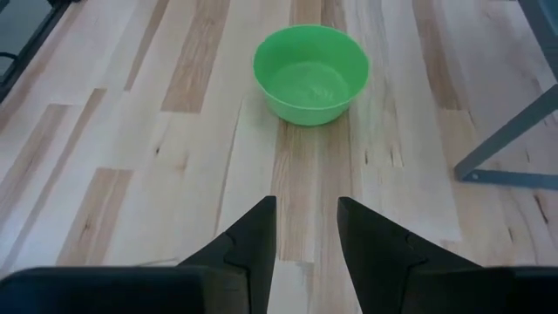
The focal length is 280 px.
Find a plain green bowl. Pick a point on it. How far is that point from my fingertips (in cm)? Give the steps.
Where the fingertips would meet: at (308, 208), depth: about 10.9 cm
Plain green bowl: at (310, 61), depth: about 34.3 cm
Ahead = object depth - fingertip depth = 34.3 - 10.9 = 23.4 cm
Right of the fingertips: about 2.6 cm
Down from the fingertips: about -13.9 cm
Distance = sqrt(ahead^2 + right^2 + down^2) = sqrt(23.4^2 + 2.6^2 + (-13.9)^2) = 27.3 cm
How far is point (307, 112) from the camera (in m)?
0.269
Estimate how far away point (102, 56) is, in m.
0.358
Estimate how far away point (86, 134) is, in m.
0.301
